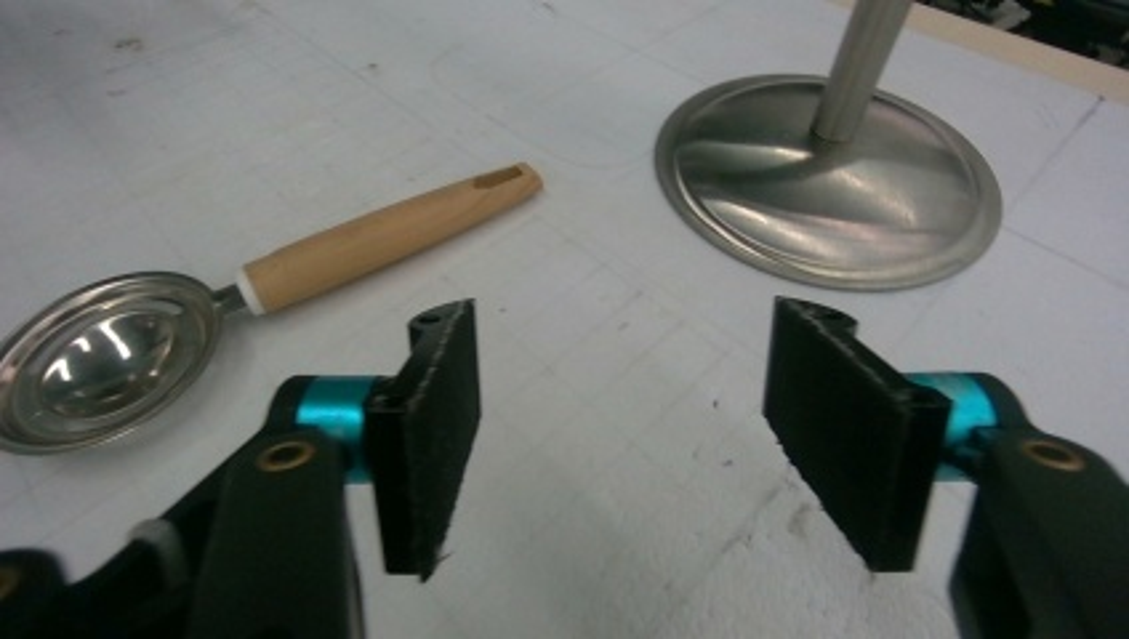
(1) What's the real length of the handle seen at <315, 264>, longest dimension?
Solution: Probably 12.0cm.
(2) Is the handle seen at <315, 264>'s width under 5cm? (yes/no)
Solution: Yes
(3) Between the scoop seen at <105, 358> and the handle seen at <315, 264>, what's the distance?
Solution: Best guess: 7.1cm.
